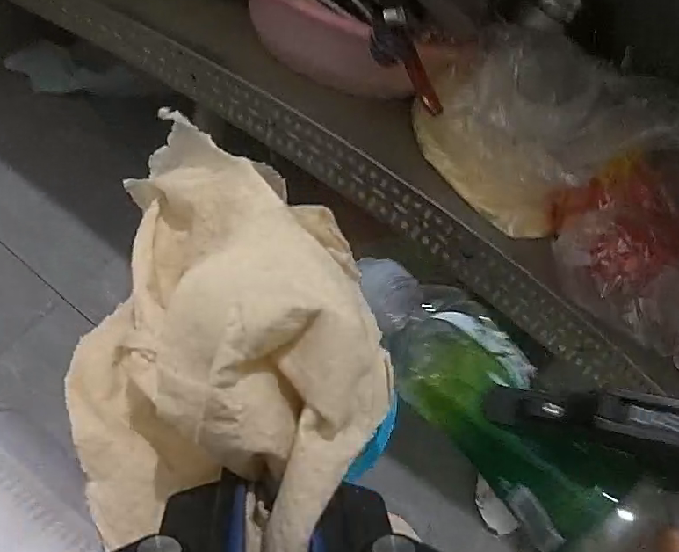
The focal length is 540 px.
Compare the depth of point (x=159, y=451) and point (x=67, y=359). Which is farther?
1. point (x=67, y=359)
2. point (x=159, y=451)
1
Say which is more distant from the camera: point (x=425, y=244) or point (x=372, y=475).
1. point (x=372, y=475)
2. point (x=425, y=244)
1
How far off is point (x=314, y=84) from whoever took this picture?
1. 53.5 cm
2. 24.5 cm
1
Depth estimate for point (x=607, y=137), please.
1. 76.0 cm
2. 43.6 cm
2
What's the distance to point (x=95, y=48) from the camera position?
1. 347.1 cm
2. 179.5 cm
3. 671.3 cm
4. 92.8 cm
4
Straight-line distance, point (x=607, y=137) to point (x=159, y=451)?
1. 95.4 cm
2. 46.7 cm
2
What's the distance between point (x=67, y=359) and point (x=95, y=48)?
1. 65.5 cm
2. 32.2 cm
1
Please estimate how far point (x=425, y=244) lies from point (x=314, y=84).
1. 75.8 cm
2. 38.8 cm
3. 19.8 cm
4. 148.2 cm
3
